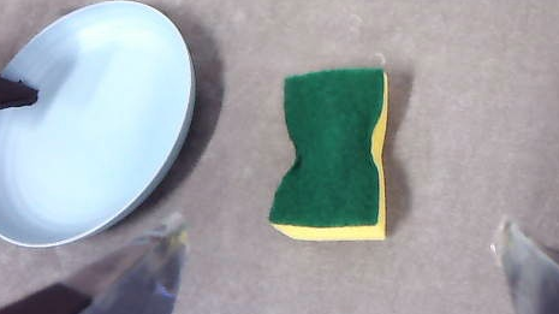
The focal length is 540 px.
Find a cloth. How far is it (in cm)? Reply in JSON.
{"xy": [332, 152], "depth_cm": 31.8}
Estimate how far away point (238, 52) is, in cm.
41.6
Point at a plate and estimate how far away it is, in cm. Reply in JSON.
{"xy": [72, 130], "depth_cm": 43.1}
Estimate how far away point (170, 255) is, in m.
0.10
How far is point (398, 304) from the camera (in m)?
0.09
